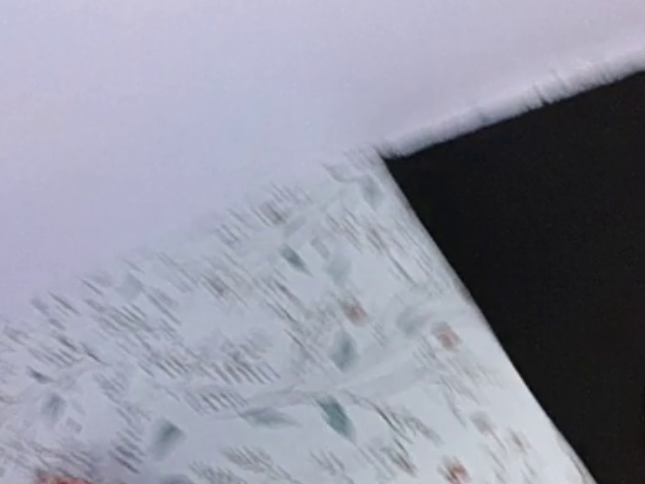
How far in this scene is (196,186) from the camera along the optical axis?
1.690 ft

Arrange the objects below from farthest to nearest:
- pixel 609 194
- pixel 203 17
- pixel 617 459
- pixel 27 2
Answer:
pixel 609 194, pixel 203 17, pixel 27 2, pixel 617 459

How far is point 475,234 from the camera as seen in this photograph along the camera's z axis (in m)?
0.46

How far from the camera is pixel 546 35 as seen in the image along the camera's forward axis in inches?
21.31

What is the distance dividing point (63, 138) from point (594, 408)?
454 millimetres

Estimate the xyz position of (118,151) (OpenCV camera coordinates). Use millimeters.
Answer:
(-176, -78, 463)

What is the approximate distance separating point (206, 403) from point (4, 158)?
264 mm

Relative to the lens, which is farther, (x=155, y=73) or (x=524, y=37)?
(x=524, y=37)

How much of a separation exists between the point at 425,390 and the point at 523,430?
0.07 meters

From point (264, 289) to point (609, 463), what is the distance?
300mm

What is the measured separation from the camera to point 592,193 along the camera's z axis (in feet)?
1.51

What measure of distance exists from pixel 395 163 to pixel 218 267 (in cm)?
19.8

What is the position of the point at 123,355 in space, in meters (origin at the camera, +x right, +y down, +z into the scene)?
(-0.170, 0.096, 0.454)

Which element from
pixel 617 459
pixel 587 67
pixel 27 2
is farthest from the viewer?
pixel 587 67

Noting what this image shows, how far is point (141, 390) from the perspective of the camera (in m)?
0.43

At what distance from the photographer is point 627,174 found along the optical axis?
0.47 metres

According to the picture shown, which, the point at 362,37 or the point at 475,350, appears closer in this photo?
the point at 475,350

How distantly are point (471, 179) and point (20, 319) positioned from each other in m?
0.46

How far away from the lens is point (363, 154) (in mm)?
561

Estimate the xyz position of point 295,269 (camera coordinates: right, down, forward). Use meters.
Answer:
(-0.022, 0.023, 0.478)

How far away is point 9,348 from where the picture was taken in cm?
48.9

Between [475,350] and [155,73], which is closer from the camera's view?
[475,350]

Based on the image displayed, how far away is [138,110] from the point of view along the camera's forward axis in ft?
1.47
